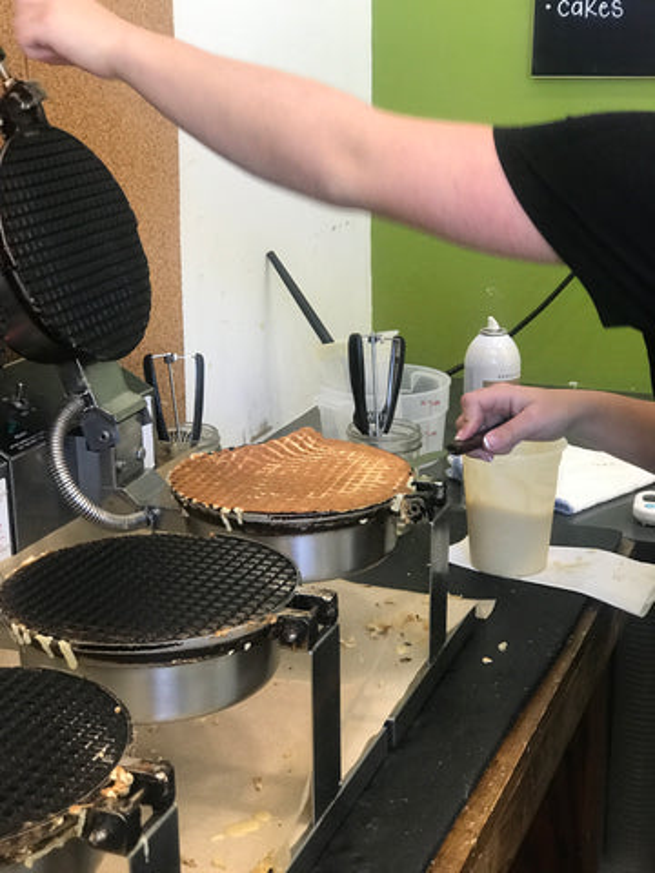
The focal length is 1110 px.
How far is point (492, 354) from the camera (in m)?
2.17
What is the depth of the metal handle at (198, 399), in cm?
157.5
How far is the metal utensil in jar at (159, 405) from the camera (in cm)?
155.6
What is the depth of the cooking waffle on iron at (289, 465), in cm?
128.0
